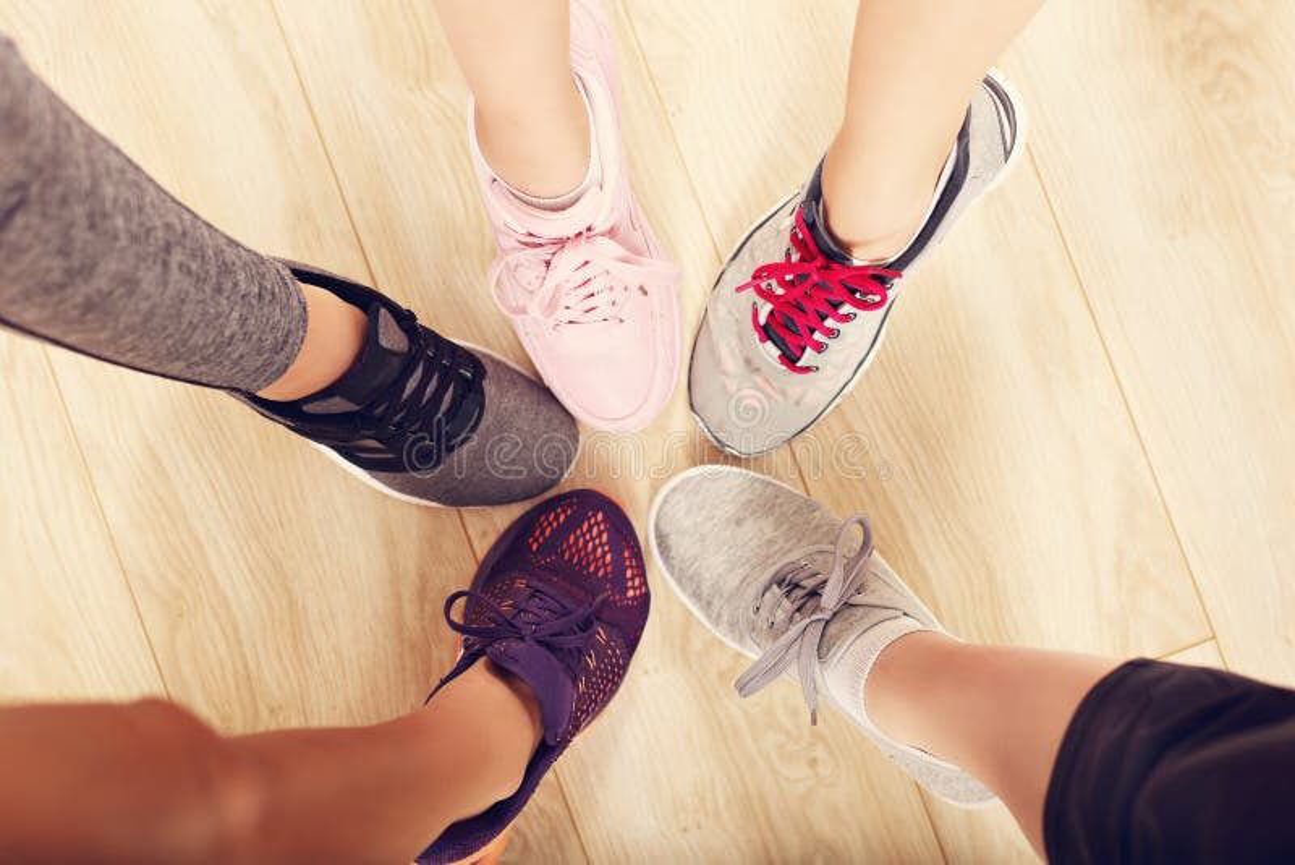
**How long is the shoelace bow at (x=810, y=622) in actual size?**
11.2 cm.

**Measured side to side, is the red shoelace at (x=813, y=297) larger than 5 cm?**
Yes.

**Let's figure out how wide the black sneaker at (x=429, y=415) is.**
8.5 cm.

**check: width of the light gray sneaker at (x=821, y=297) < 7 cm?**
No.

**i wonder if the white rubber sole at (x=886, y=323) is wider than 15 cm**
No.

